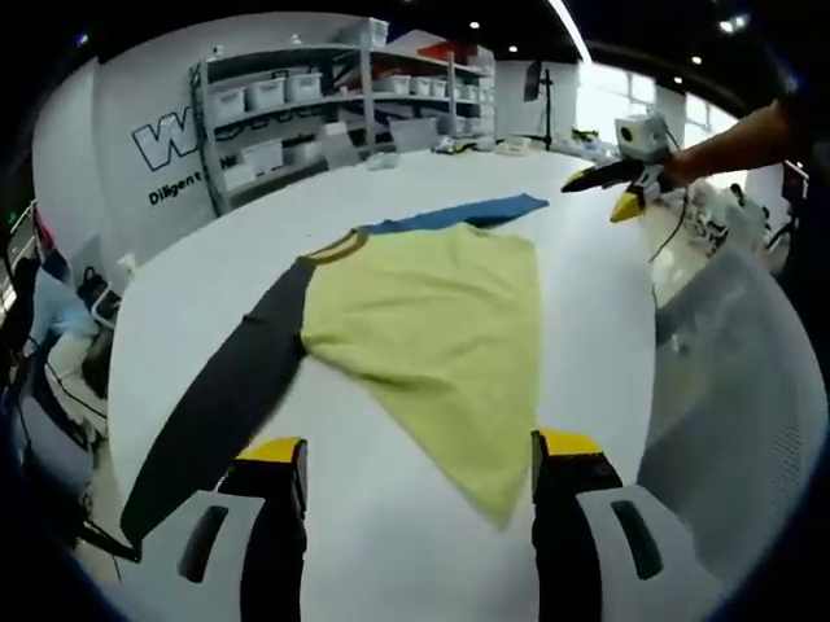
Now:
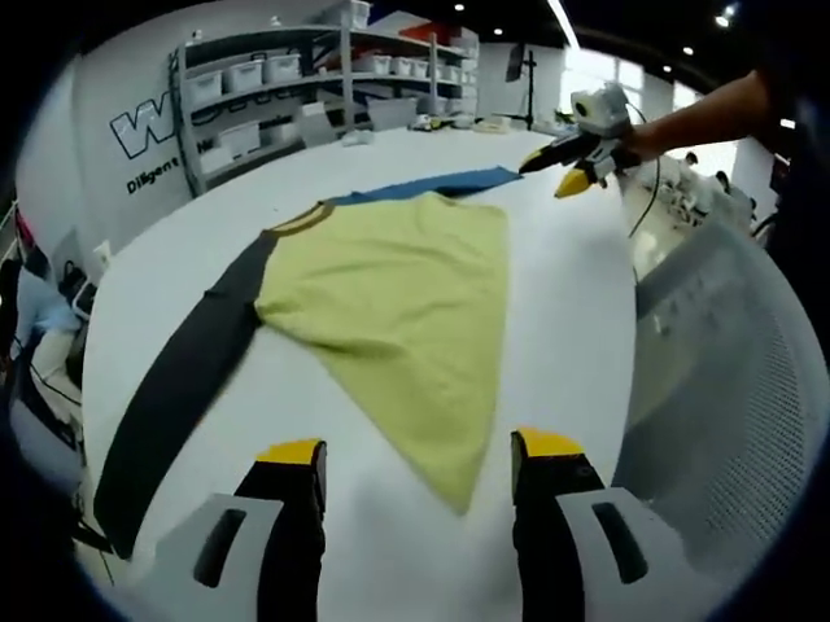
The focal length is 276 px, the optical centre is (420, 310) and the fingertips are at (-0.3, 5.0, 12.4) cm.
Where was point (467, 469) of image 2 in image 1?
[509, 492]
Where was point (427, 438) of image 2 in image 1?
[472, 464]
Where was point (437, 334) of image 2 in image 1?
[479, 370]
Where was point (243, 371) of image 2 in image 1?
[290, 398]
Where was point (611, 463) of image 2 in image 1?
[631, 477]
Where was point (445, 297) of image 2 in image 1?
[483, 332]
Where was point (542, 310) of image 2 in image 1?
[571, 341]
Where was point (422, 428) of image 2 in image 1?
[468, 456]
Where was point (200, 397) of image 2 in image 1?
[245, 421]
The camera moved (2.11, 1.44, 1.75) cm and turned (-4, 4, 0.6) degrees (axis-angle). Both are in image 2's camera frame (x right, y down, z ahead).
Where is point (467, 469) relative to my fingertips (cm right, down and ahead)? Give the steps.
Match in image 1: (509, 492)
Lens distortion: too large to triangulate
Depth by eye ≈ 14.3 cm
Right of the camera ≈ 2.8 cm
Down from the camera ≈ 9.5 cm
From the fingertips = (right, down, depth) - fingertips = (2.8, 9.5, 14.3) - (-0.3, 5.0, 12.4) = (3.1, 4.5, 1.9) cm
Is that point where the fingertips would close? no
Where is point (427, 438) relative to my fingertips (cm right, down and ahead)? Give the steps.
Match in image 1: (472, 464)
Lens distortion: too large to triangulate
Depth by eye ≈ 15.9 cm
Right of the camera ≈ 0.4 cm
Down from the camera ≈ 8.0 cm
From the fingertips = (right, down, depth) - fingertips = (0.4, 8.0, 15.9) - (-0.3, 5.0, 12.4) = (0.7, 3.0, 3.5) cm
Is that point where the fingertips would close? no
